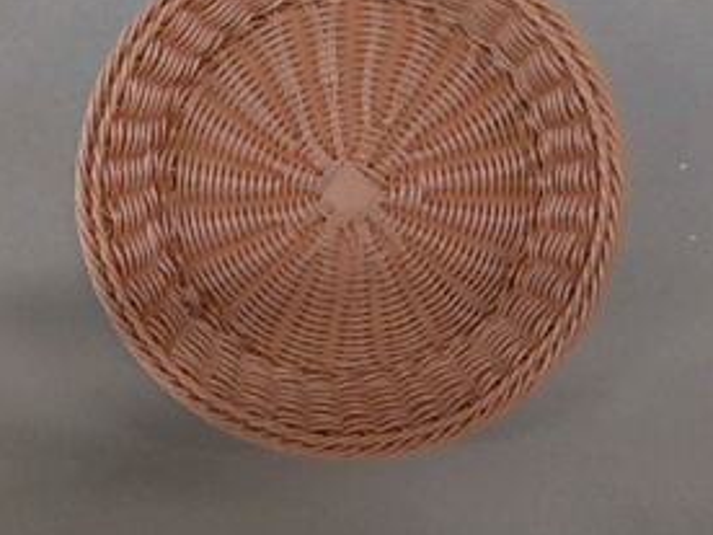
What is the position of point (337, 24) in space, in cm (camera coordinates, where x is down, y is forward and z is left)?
(-13.5, 56.3, 1.2)

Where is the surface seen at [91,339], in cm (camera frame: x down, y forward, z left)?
(4.5, 60.6, 16.3)

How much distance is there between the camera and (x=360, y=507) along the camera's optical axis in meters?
0.632

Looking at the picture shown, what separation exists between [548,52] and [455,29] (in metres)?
0.057

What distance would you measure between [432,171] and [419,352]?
0.106m

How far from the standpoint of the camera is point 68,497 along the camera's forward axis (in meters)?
0.625

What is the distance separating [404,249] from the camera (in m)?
0.588

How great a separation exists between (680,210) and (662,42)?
0.098 m

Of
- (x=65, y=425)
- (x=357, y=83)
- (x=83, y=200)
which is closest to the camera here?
(x=83, y=200)

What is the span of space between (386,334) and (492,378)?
0.068 m

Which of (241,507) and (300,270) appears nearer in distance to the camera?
(300,270)

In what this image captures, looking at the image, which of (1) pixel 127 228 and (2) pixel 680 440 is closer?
(1) pixel 127 228

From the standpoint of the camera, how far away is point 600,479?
24.94 inches

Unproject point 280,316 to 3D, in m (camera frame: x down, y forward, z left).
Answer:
(0.029, 0.593, 0.046)

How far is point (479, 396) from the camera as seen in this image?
0.571 metres

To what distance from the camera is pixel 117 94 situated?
527mm

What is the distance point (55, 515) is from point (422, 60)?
362 millimetres

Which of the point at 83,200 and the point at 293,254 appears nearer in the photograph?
the point at 83,200

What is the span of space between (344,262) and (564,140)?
0.141 metres

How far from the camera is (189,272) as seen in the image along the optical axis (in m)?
0.586

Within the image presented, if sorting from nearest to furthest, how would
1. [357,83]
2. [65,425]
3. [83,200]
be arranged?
[83,200]
[357,83]
[65,425]

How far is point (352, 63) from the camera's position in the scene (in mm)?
568

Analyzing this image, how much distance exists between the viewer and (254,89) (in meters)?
0.570
